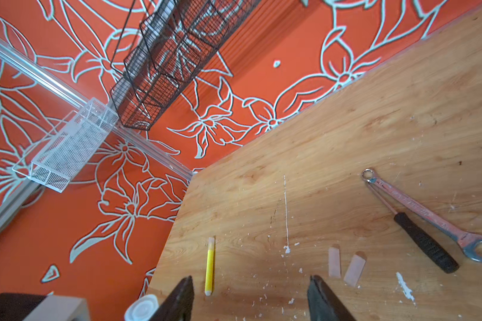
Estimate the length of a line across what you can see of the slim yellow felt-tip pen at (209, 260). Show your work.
Actual span ≈ 13.5 cm
Edges: (208, 295), (211, 237)
Span in pixels = √((211 - 208)² + (295 - 237)²) = 58 px
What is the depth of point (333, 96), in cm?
50.1
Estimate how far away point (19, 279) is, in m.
0.515
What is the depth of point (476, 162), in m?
0.241
